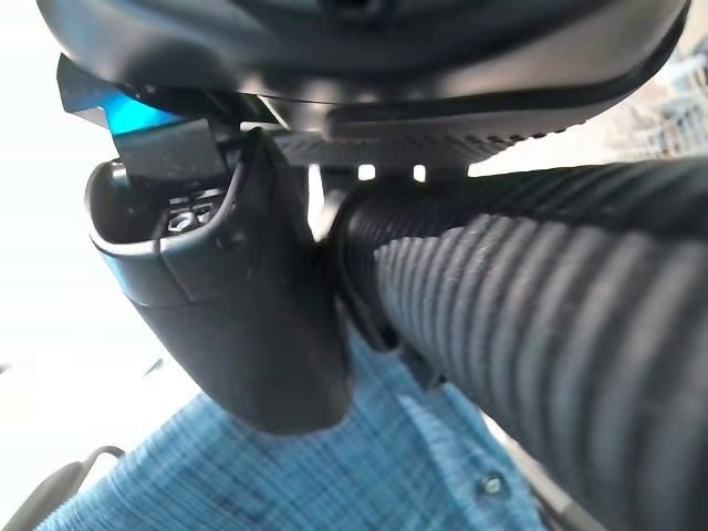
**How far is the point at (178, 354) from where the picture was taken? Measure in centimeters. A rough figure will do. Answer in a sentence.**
It's 8 cm away.

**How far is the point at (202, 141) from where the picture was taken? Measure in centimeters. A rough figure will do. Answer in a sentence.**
It's 6 cm away.

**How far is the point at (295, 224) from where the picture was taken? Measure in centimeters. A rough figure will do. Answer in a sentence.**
It's 8 cm away.

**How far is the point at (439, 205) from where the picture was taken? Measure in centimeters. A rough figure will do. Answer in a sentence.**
It's 7 cm away.

